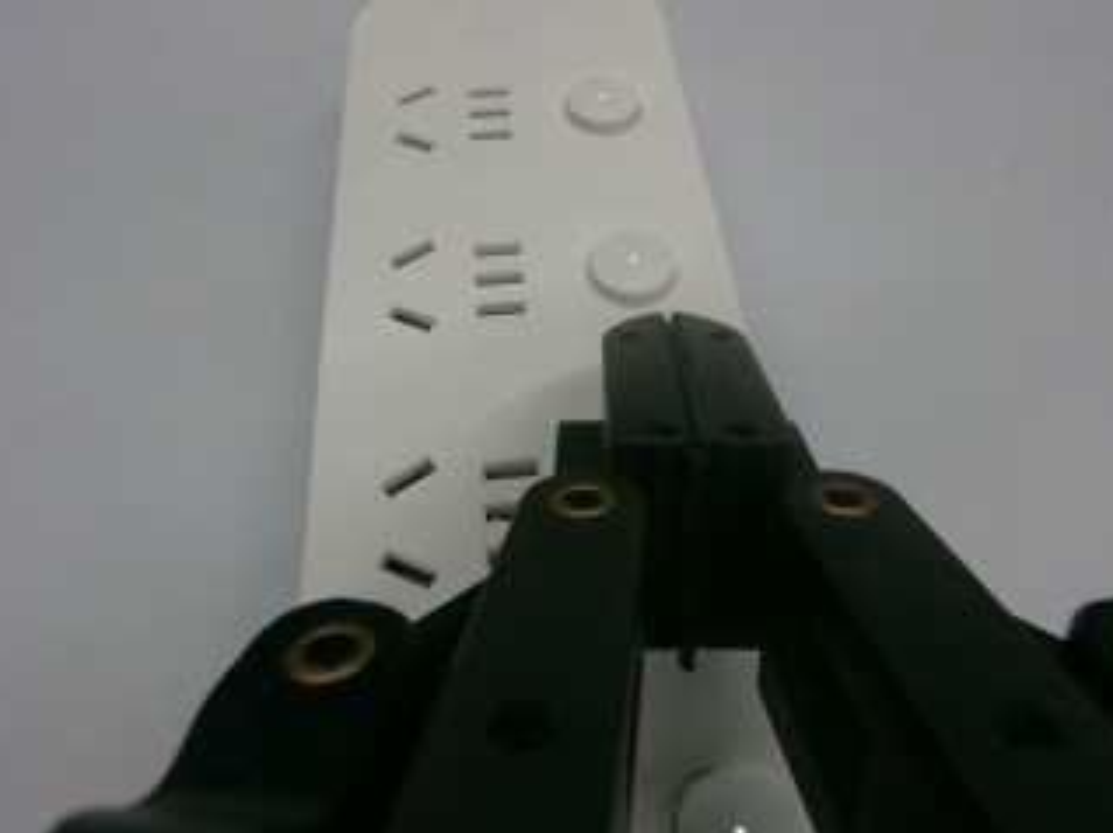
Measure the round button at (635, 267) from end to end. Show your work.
Physical span ≈ 1.4 cm
Edge pixels: (589, 267), (673, 267)
Span in the image = 673 - 589 = 84 px
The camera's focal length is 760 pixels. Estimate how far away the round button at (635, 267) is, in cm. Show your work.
Distance from the camera = focal length · physical span / span in the image = 760 · 1.4 / 84 = 12.7 cm
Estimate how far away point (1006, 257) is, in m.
0.18
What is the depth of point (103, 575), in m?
0.13
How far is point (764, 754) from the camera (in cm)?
8.0
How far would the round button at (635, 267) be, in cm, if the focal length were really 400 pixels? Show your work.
Distance from the camera = focal length · physical span / span in the image = 400 · 1.4 / 84 = 6.7 cm
